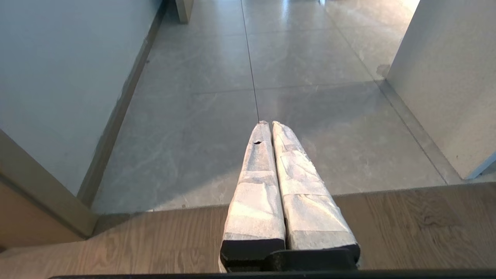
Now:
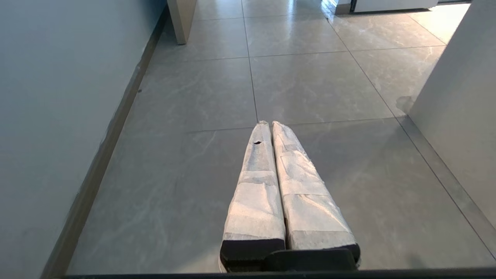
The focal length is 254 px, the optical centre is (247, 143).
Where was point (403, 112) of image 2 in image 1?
[382, 77]
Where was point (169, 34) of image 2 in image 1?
[172, 15]
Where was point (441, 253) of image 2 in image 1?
[403, 178]
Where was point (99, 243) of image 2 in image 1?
[121, 175]
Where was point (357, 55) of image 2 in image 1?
[344, 31]
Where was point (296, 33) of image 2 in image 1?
[290, 14]
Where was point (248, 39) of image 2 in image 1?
[245, 18]
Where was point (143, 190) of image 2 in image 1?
[155, 137]
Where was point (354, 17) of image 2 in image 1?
[343, 0]
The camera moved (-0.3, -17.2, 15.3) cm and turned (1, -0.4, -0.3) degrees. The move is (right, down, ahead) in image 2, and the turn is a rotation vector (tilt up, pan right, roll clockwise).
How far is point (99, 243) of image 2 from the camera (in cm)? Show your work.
Match in image 1: (121, 175)
Lens distortion: small
With the camera's turn undone = (121, 175) rotated by (-1, 0.4, 0.3) degrees = (123, 179)
Shift in y = 179 - 243 = -64 px
Pixels from centre = 179 - 143 = 36 px
Depth = (focal length * move down - pixels from centre * move ahead) / shift = (254 * (-17.2) - 36 * 15.3) / (-64) = (-4368.8 - 550.8) / (-64) = -4919.6 / (-64) = 76.9 cm
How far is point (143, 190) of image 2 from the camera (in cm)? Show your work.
Match in image 1: (155, 137)
Lens distortion: small
With the camera's turn undone = (155, 137) rotated by (-1, 0.4, 0.3) degrees = (157, 141)
Shift in y = 141 - 190 = -49 px
Pixels from centre = 141 - 143 = -2 px
Depth = (focal length * move down - pixels from centre * move ahead) / shift = (254 * (-17.2) - (-2) * 15.3) / (-49) = (-4368.8 - (-30.6)) / (-49) = -4338.2 / (-49) = 88.5 cm
